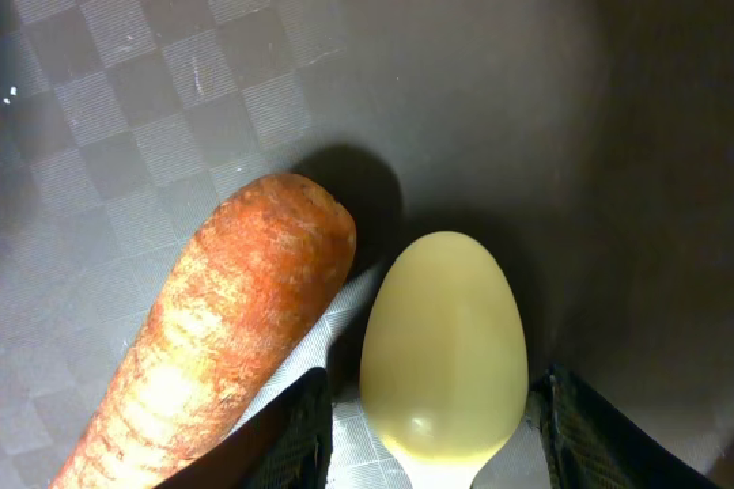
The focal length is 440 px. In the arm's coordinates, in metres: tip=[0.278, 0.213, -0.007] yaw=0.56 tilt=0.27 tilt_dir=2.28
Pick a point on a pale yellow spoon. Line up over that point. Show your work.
Pale yellow spoon: pixel (443, 355)
Where the gripper would land: (428, 404)
Gap right in the picture ≈ 0.003 m
Gap up in the picture ≈ 0.015 m
Picture right, in the arm's axes = (cos(yaw), sin(yaw)) = (cos(0.56), sin(0.56)) = (0.847, 0.531)
Picture up, in the arm's axes = (-sin(yaw), cos(yaw)) = (-0.531, 0.847)
Move = gap right × picture right + gap up × picture up = 0.003 × (0.847, 0.531) + 0.015 × (-0.531, 0.847) = (-0.005, 0.014) m
New position = tip + move = (0.278, 0.213) + (-0.005, 0.014) = (0.273, 0.227) m
Length of the move = √((-0.005)² + 0.014²) = 0.015 m
Lined up before moving (within 0.02 m)? 0.015 < 0.02, so yes
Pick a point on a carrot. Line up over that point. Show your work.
Carrot: pixel (257, 277)
Where the gripper would land: (428, 404)
Gap right in the picture ≈ -0.025 m
Gap up in the picture ≈ 0.033 m
Picture right, in the arm's axes = (cos(yaw), sin(yaw)) = (cos(0.56), sin(0.56)) = (0.847, 0.531)
Picture up, in the arm's axes = (-sin(yaw), cos(yaw)) = (-0.531, 0.847)
Move = gap right × picture right + gap up × picture up = -0.025 × (0.847, 0.531) + 0.033 × (-0.531, 0.847) = (-0.039, 0.015) m
New position = tip + move = (0.278, 0.213) + (-0.039, 0.015) = (0.239, 0.228) m
Length of the move = √((-0.039)² + 0.015²) = 0.042 m
Lined up before moving (within 0.02 m)? 0.042 ≥ 0.02, so no
